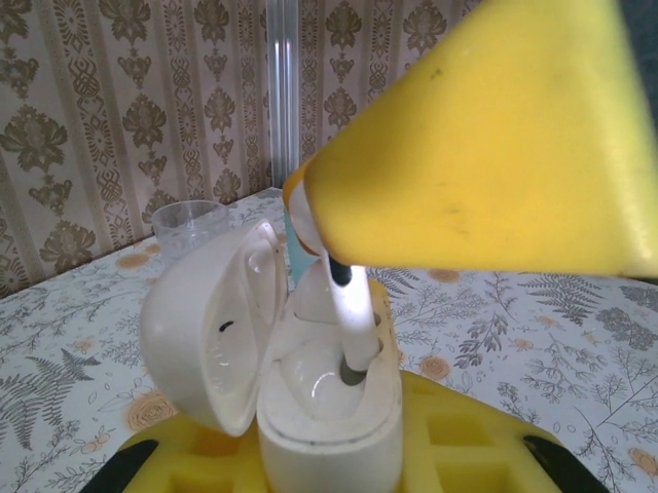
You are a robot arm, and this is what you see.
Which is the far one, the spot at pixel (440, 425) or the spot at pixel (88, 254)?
spot at pixel (88, 254)
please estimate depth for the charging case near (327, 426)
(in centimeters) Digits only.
5.0
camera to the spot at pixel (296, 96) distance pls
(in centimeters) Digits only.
75.9
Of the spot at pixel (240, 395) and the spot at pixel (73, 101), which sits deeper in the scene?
spot at pixel (73, 101)
